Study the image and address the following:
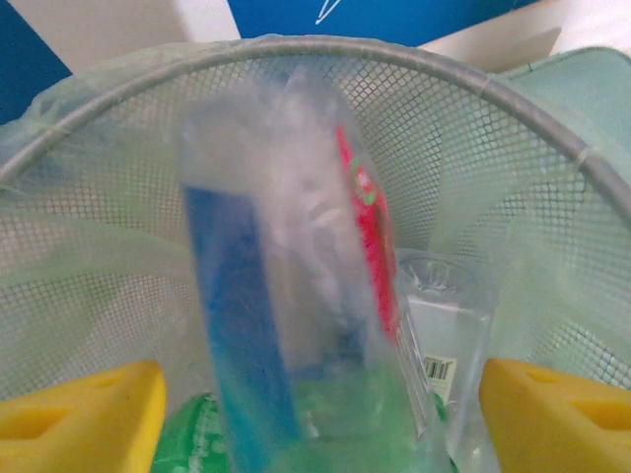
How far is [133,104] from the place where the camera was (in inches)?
6.75

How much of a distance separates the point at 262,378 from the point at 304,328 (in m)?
0.02

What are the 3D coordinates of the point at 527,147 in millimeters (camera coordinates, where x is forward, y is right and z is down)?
(133, 73, -31)

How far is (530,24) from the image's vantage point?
384 mm

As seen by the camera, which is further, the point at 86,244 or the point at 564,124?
the point at 86,244

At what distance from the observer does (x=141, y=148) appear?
0.609 ft

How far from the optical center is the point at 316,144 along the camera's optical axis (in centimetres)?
13.7

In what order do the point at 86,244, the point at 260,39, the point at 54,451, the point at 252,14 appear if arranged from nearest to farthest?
the point at 54,451 → the point at 260,39 → the point at 86,244 → the point at 252,14

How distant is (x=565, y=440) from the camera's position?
0.209 ft

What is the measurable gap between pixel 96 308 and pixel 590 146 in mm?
235

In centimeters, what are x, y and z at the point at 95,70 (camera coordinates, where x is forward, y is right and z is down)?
(16.6, -9.5, -7.1)

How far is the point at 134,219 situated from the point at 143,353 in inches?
3.74

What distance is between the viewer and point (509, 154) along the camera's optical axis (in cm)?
13.9

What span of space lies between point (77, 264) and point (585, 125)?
0.22 m

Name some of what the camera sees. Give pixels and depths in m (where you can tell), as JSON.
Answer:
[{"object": "bin", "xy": [462, 89], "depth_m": 0.141}, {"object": "clear bottle", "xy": [296, 277]}]

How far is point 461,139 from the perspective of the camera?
0.15 meters

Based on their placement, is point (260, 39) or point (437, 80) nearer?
point (437, 80)

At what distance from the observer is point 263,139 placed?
138 millimetres
